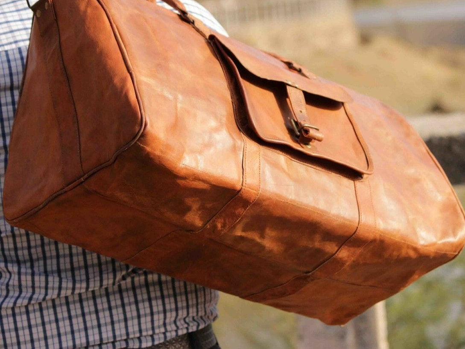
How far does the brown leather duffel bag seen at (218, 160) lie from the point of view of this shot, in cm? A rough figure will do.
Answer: Approx. 118 centimeters
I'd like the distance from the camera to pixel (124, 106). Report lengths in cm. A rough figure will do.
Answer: Approx. 113 centimeters
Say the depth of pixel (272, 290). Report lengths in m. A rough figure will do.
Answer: Approx. 1.37 meters
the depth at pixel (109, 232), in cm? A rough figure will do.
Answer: Approx. 120 centimeters
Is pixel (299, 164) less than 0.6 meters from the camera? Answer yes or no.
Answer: No
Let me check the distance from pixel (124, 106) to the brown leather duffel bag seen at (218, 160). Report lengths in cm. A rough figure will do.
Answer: Approx. 12 centimeters
